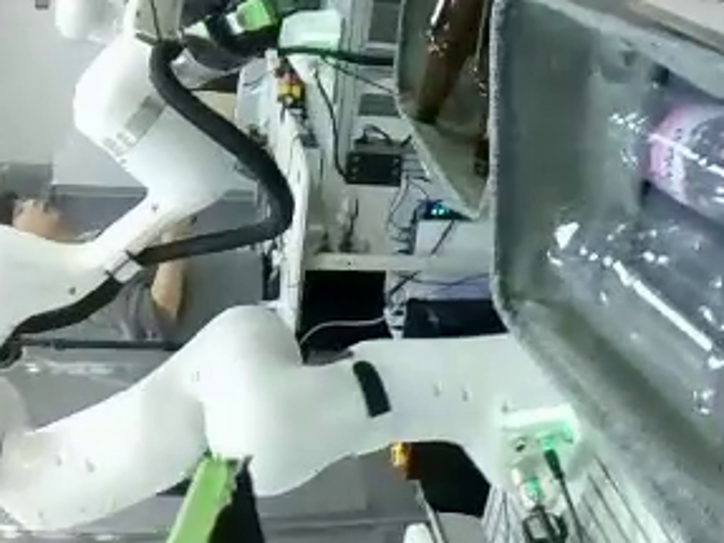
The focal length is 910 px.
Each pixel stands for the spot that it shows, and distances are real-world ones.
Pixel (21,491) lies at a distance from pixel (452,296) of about 1.79 meters.
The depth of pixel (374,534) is 4.18 meters.
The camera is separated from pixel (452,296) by 2.54 meters.
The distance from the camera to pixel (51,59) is 5.52 meters.
